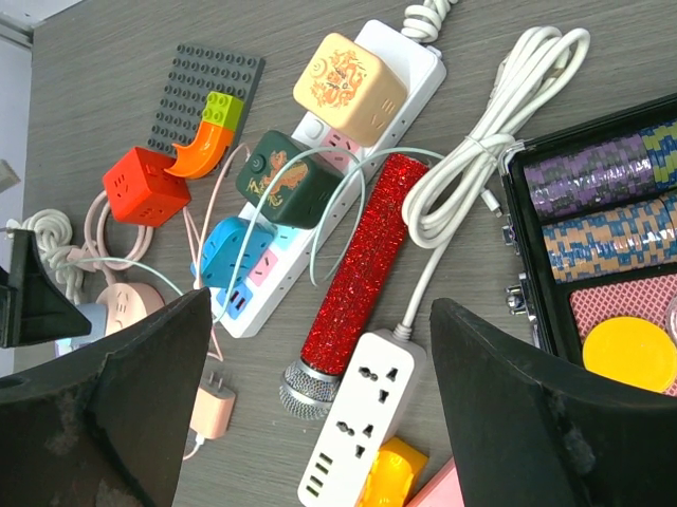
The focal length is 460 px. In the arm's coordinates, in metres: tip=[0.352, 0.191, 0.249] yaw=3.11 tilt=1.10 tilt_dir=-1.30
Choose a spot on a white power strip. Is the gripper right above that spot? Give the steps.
White power strip: at (386, 364)
Going straight down, the gripper lands at: (479, 313)
Offset right in the image ≈ -0.066 m
Offset up in the image ≈ -0.040 m
Image right, in the arm's axes = (cos(yaw), sin(yaw)) = (cos(3.11), sin(3.11)) = (-1.000, 0.032)
Image up, in the arm's axes = (-sin(yaw), cos(yaw)) = (-0.032, -1.000)
Move = offset right * image right + offset up * image up = -0.066 * (-1.000, 0.032) + (-0.040) * (-0.032, -1.000) = (0.067, 0.038) m
New position = tip + move = (0.352, 0.191) + (0.067, 0.038) = (0.419, 0.229) m
Distance to move = sqrt(0.067^2 + 0.038^2) = 0.077 m
Lined up (within 0.02 m)? 0.077 >= 0.02, so no
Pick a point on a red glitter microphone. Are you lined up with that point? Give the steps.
Red glitter microphone: at (311, 377)
Going straight down, the gripper lands at: (479, 313)
Offset right in the image ≈ -0.125 m
Offset up in the image ≈ -0.052 m
Image right, in the arm's axes = (cos(yaw), sin(yaw)) = (cos(3.11), sin(3.11)) = (-1.000, 0.032)
Image up, in the arm's axes = (-sin(yaw), cos(yaw)) = (-0.032, -1.000)
Move = offset right * image right + offset up * image up = -0.125 * (-1.000, 0.032) + (-0.052) * (-0.032, -1.000) = (0.127, 0.048) m
New position = tip + move = (0.352, 0.191) + (0.127, 0.048) = (0.479, 0.239) m
Distance to move = sqrt(0.127^2 + 0.048^2) = 0.136 m
Lined up (within 0.02 m)? 0.136 >= 0.02, so no
